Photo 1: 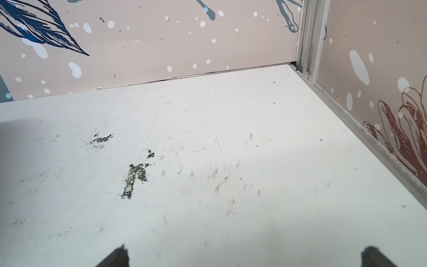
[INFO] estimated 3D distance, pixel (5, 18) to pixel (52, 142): 22.6cm
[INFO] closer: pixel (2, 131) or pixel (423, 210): pixel (423, 210)
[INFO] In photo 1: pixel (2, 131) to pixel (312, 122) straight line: 43.2cm
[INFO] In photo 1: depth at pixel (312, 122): 31.9cm
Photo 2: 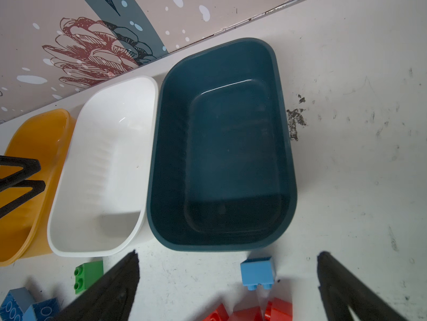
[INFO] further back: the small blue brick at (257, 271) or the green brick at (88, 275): the green brick
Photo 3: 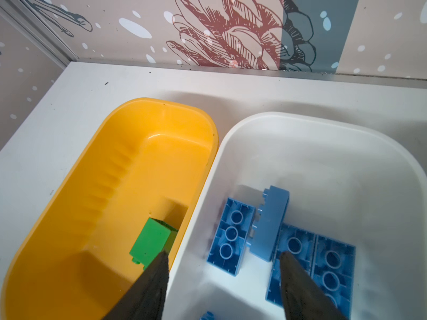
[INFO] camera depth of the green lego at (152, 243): 19.2cm
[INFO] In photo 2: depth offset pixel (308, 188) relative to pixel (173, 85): -6.4cm
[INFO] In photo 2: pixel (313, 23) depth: 27.8cm
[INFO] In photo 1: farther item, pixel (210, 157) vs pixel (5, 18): pixel (5, 18)
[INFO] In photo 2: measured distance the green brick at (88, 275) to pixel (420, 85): 49.0cm
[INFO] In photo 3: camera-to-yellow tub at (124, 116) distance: 25.0cm
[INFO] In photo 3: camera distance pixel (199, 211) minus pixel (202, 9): -11.9cm
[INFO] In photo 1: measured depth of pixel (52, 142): 33.6cm
